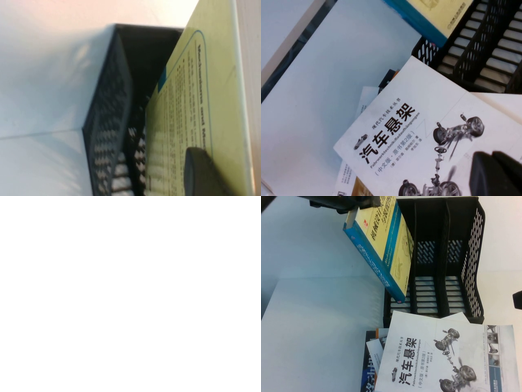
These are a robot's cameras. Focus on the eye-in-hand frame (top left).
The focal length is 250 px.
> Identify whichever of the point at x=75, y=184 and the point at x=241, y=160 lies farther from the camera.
the point at x=75, y=184
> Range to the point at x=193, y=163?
9.4 centimeters
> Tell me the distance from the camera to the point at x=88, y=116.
47.9 centimeters
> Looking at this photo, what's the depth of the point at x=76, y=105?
45.0 centimeters
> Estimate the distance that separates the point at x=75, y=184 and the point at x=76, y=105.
14.7 centimeters
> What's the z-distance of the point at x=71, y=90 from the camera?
40.4 centimeters
